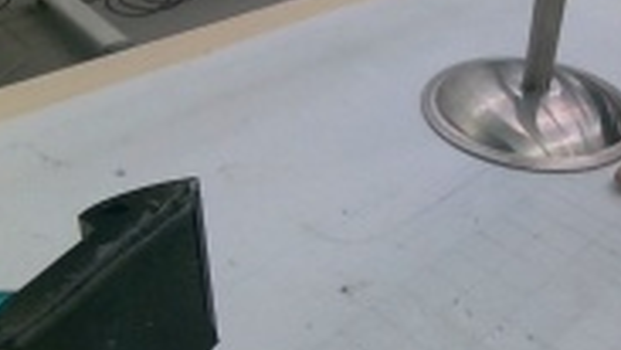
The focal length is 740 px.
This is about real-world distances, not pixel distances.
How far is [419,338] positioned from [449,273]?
0.149 ft

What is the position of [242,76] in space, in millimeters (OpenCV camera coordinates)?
(-44, -67, 525)

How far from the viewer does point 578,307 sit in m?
0.34

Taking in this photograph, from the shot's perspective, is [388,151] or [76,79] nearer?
[388,151]

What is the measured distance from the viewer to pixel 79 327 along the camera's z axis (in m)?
0.07

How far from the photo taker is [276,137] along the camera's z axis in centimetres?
46.2

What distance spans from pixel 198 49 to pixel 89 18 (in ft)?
4.84

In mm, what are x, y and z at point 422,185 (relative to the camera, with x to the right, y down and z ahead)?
(64, 6, 418)

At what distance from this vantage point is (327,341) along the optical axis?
32.7 cm

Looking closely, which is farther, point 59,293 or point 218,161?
point 218,161

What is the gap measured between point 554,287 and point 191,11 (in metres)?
1.88

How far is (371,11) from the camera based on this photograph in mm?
617

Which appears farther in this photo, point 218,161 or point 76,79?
point 76,79

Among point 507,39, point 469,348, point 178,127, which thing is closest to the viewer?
point 469,348

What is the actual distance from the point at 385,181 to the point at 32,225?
0.590ft

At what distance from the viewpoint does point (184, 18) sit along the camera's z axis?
2077 millimetres

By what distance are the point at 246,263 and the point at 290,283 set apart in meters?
0.03

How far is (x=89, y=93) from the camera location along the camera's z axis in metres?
0.51

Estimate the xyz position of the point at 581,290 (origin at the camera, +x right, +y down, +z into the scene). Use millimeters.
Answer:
(133, 57, 345)

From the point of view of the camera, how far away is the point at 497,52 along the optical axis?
0.56m

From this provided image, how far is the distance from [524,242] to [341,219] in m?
0.10

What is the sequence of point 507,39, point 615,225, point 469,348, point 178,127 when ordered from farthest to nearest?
point 507,39 > point 178,127 > point 615,225 > point 469,348

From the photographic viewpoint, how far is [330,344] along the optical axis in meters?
0.32
